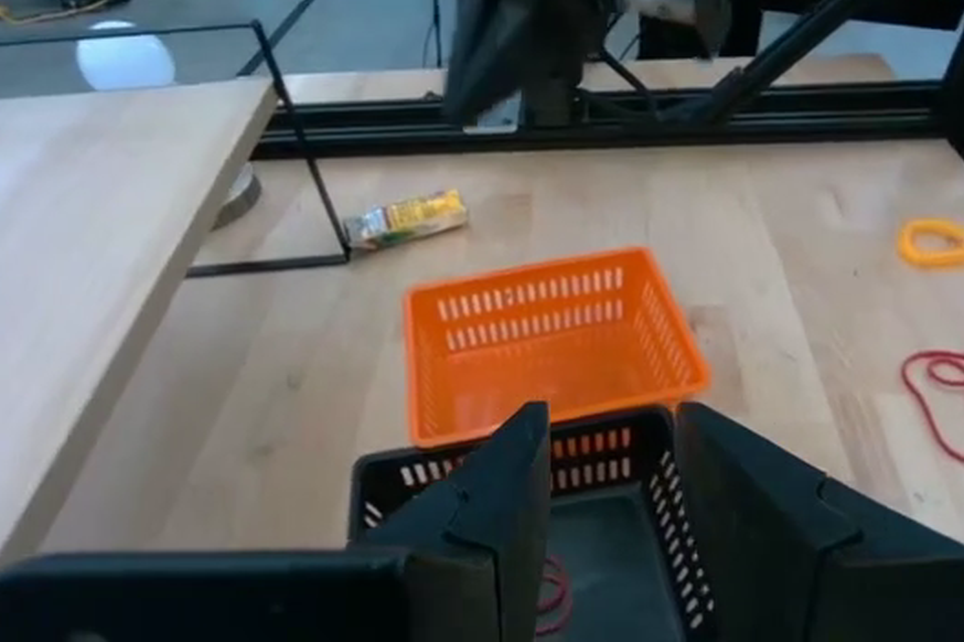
Question: What's the lateral misalignment of the black basket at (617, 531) relative to the jaws? Use a full sentence.
Answer: The lateral move that lines the hand up with the black basket is 0.021 meters to the right.

Question: Distance from the jaw tips to the black basket along the approach axis? Use a full sentence.
Answer: The approach-axis offset between the TCP and the black basket is 0.153 meters.

Question: To center the gripper's aim on the black basket, which vertical direction in the camera picture? Use a full sentence.
Answer: Aiming the end effector at the black basket requires, in the camera image, a move down.

